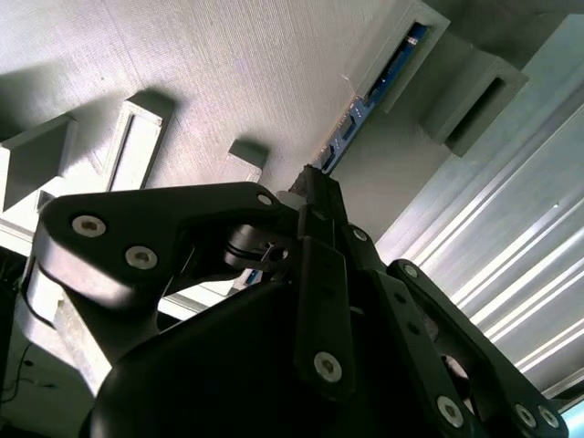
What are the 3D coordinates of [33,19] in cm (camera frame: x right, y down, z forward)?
(-10.4, -7.9, 14.4)

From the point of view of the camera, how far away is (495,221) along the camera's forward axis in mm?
191

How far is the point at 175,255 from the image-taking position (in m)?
0.081

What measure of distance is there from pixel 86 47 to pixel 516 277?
24.9cm

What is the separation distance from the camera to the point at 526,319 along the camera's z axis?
226 millimetres

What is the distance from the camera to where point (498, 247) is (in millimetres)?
200

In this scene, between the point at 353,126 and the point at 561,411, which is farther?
the point at 561,411

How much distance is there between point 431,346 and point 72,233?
0.082 metres

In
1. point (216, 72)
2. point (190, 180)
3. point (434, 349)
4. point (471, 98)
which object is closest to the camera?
point (434, 349)

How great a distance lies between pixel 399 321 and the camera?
0.282 feet

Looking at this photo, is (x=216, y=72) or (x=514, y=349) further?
(x=514, y=349)

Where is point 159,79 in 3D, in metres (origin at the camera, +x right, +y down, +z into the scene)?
(-0.056, -0.058, 0.154)

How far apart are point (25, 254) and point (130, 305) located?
7.88 inches

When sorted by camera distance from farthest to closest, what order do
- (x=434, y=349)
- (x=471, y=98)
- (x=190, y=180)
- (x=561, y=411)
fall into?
1. (x=561, y=411)
2. (x=190, y=180)
3. (x=471, y=98)
4. (x=434, y=349)

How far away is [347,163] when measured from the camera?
171mm

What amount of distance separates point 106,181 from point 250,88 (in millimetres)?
81

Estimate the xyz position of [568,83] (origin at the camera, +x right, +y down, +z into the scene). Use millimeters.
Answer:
(119, -57, 153)

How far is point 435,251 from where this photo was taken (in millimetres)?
203

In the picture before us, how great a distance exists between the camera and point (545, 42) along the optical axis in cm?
14.3

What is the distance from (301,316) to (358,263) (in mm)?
42

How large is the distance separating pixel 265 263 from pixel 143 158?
8.8cm

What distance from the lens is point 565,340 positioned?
234 millimetres

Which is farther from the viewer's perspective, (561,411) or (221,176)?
(561,411)
